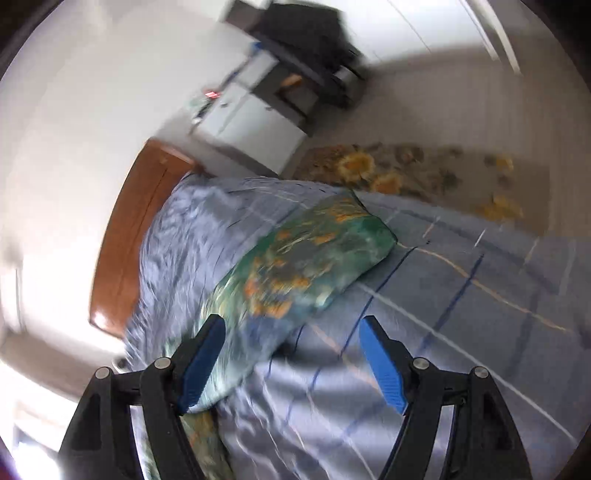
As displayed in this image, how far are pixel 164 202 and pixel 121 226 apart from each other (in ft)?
1.385

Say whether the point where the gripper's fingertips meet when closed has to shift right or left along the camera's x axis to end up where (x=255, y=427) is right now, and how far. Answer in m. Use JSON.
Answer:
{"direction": "left", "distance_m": 0.038}

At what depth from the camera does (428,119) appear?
2.612ft

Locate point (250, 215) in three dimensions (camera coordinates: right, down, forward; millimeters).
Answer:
(-69, -64, 374)

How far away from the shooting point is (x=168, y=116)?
1.451 metres

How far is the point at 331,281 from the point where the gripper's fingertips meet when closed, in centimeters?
5.0

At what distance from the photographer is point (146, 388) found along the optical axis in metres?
0.052

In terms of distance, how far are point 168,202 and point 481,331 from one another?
1.651 meters

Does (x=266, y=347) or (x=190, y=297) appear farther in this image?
(x=190, y=297)

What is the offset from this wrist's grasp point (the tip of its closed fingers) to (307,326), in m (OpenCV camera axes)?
(0.011, 0.021, 0.045)

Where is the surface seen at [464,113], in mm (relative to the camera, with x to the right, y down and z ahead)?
(757, -614, 636)

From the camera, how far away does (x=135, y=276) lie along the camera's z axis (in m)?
1.579

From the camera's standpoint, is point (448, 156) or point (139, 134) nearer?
point (448, 156)

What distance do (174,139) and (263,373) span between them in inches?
77.26

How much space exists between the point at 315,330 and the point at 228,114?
61.75 inches

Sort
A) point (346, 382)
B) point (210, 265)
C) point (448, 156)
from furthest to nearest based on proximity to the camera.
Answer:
point (448, 156) → point (210, 265) → point (346, 382)

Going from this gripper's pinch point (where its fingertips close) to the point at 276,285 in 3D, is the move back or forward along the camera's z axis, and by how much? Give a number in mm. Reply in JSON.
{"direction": "forward", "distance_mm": 84}

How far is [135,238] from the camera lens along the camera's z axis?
1516 mm

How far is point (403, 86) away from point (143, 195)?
1991 mm

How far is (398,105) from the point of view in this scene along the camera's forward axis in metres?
1.003

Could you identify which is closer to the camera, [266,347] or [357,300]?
[357,300]

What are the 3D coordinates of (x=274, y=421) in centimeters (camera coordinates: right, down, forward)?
(-1.5, 14.8, 16.2)

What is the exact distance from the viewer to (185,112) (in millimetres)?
1510

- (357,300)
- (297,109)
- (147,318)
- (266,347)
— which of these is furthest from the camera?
(297,109)

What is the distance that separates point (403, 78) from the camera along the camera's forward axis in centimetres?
105.3

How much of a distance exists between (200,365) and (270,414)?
141mm

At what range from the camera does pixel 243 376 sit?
0.223m
